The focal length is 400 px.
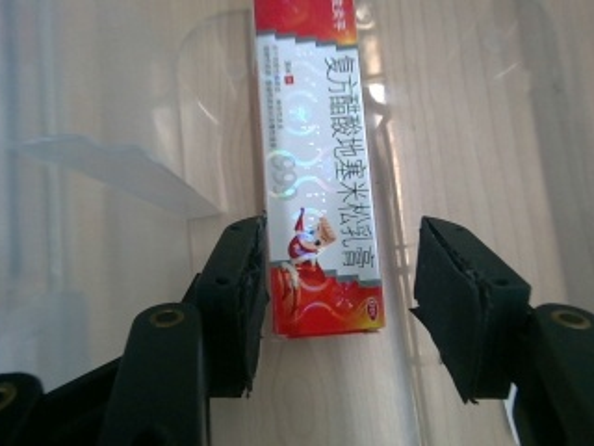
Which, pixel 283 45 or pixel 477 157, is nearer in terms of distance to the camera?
pixel 283 45

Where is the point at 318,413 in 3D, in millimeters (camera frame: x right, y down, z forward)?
(9, 79, 167)

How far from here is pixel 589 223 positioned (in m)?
0.173

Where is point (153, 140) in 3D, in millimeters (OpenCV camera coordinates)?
(-64, -37, 182)

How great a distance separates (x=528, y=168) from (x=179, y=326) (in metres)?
0.170

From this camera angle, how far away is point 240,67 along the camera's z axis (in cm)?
18.5

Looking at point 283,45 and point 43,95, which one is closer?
point 283,45

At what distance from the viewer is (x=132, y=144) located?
181 mm

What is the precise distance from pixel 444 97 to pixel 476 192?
0.149 feet

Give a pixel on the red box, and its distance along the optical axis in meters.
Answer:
(318,168), 0.149 meters

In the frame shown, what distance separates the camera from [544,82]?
0.181 meters

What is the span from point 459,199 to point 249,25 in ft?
0.408

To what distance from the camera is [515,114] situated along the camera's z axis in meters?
0.179

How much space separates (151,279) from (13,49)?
125 mm

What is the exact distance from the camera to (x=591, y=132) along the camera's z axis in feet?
0.583

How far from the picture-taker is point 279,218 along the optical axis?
0.148 metres

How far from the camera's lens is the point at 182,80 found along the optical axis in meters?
0.185

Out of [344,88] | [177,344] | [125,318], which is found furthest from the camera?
[125,318]
